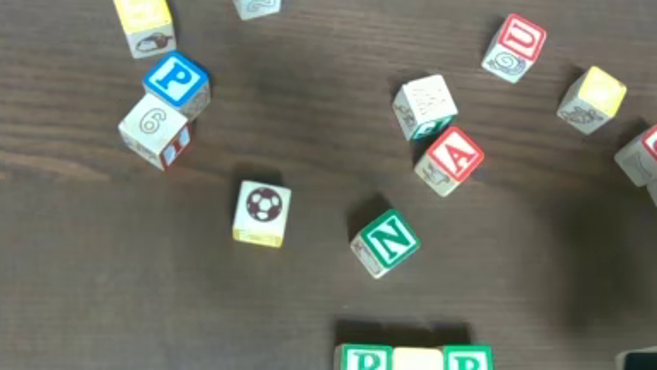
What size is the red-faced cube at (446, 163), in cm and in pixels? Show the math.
True span ≈ 4.0 cm
Opposite edges: (427, 183), (471, 139)
Apparent span = √((471 - 427)² + (183 - 139)²) = 62 px
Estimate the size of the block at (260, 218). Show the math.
True span ≈ 3.6 cm
Opposite edges: (256, 244), (267, 185)
Apparent span = √((267 - 256)² + (244 - 185)²) = 60 px
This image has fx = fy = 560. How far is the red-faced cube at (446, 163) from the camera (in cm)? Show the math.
Distance = focal length · true span / apparent span = 560 · 4.0 / 62 = 36.1 cm
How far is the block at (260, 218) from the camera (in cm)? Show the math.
Distance = focal length · true span / apparent span = 560 · 3.6 / 60 = 33.6 cm
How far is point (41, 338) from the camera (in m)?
0.320
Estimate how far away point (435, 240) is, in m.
0.374
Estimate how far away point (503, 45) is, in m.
0.386
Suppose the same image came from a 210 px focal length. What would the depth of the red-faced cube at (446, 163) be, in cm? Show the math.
Distance = focal length · true span / apparent span = 210 · 4.0 / 62 = 13.5 cm
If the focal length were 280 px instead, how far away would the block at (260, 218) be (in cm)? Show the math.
Distance = focal length · true span / apparent span = 280 · 3.6 / 60 = 16.8 cm
